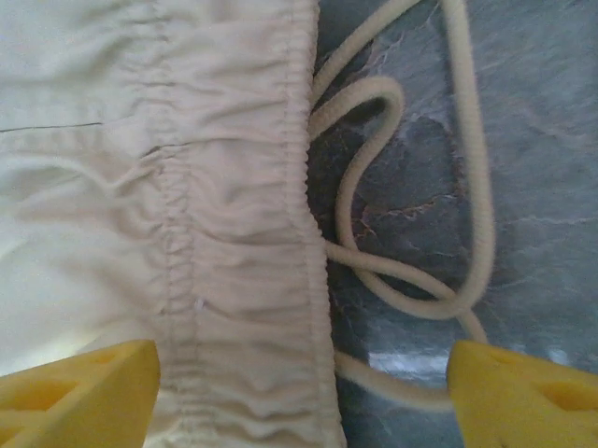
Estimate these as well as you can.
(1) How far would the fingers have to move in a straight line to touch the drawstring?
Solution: roughly 5.5 centimetres
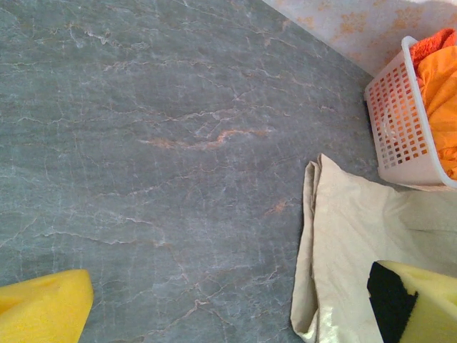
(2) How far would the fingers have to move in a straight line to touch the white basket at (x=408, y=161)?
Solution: roughly 44.5 centimetres
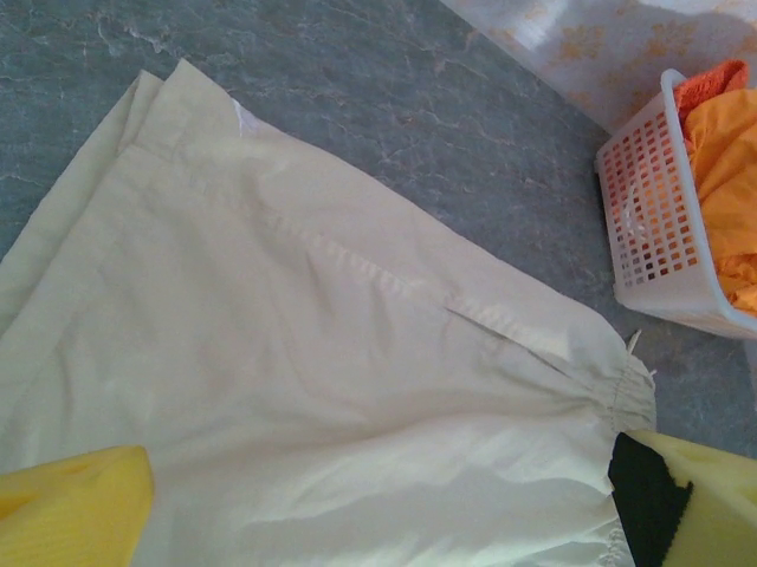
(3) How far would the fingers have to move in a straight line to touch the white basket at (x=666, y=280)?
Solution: roughly 43.6 centimetres
